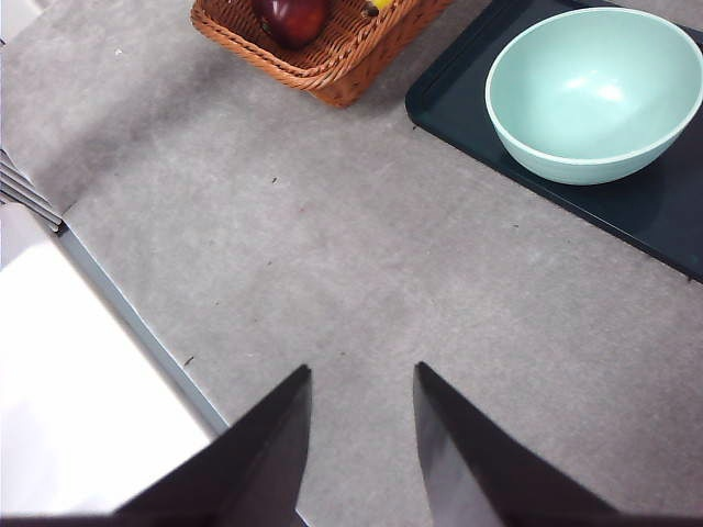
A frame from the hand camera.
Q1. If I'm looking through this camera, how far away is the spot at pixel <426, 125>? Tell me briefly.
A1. Around 384 mm.

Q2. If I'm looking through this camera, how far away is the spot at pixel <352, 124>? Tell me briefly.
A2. Around 414 mm.

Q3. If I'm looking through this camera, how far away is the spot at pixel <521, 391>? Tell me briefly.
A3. Around 287 mm.

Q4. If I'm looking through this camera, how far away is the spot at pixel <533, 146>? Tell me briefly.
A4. Around 345 mm.

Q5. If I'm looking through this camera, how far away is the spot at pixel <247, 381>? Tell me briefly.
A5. Around 338 mm.

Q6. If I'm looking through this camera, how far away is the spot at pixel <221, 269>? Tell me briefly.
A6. Around 387 mm.

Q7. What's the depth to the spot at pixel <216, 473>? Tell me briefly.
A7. It's about 76 mm away.

